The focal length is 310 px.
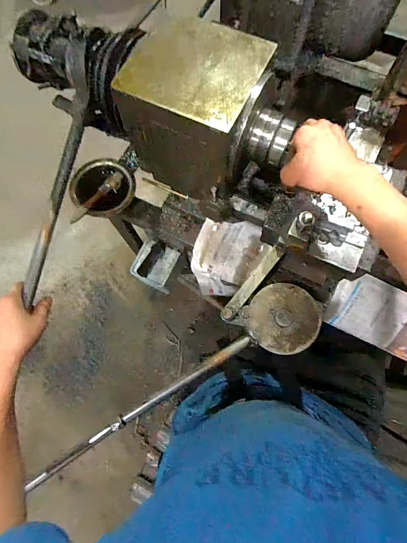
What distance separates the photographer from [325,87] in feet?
2.627

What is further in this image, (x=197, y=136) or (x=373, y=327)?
(x=373, y=327)

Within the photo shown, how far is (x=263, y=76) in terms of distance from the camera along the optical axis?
39.9 centimetres

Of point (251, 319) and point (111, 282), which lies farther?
point (111, 282)

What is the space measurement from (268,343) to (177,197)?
0.375m

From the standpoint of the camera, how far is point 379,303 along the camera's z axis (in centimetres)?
56.9

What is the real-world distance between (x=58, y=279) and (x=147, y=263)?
860 mm

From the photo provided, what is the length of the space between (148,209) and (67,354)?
37.40 inches

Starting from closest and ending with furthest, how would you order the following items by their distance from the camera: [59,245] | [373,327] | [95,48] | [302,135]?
[302,135] < [95,48] < [373,327] < [59,245]

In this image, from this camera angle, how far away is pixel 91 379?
4.522 ft

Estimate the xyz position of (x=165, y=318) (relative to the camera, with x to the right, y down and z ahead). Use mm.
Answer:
(-167, 205, 1335)

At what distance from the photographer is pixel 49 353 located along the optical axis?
1.317 m

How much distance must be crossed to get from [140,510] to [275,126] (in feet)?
1.629

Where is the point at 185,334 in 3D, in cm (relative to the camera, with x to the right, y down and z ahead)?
(-8.1, 27.7, 134.0)

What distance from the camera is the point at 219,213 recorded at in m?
0.549

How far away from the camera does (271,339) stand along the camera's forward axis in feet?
1.415

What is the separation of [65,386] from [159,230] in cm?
100.8

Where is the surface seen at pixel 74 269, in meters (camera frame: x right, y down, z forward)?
(-0.592, -0.010, 1.402)

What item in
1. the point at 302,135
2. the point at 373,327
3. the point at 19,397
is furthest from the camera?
the point at 19,397

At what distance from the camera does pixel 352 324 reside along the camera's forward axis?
58.6cm

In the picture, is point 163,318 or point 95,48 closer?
point 95,48

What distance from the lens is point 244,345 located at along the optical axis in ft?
1.437

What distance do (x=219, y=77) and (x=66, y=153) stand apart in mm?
250
